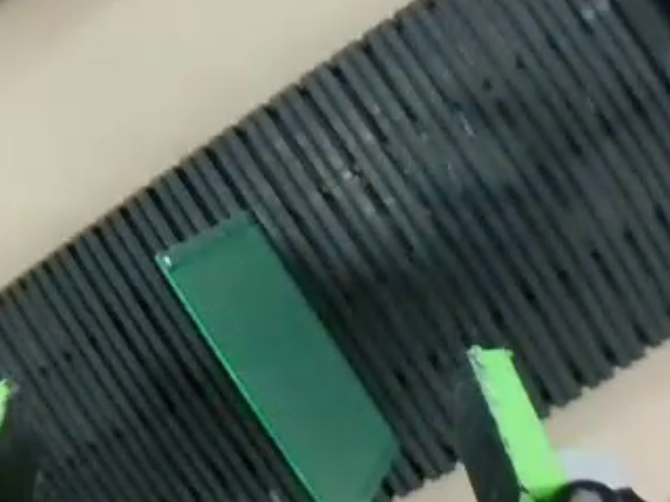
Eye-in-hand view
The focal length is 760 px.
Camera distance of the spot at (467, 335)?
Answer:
Roughly 12.4 inches.
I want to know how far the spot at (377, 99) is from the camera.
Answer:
The camera is 12.0 inches from the spot at (377, 99).
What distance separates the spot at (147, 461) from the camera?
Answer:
Roughly 13.3 inches.
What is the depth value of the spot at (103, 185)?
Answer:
I'd say 13.5 inches.
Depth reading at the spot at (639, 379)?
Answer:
Approximately 12.9 inches.
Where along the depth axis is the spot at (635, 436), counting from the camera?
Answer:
I'd estimate 13.1 inches.
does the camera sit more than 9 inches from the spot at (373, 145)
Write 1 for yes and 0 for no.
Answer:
1
